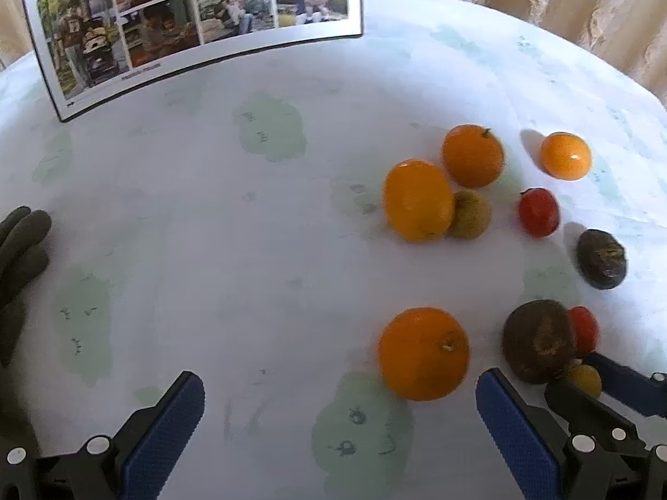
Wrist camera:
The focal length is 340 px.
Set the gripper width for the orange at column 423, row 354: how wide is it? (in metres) approx. 0.038m
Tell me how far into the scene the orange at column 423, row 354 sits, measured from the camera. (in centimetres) approx. 12.1cm
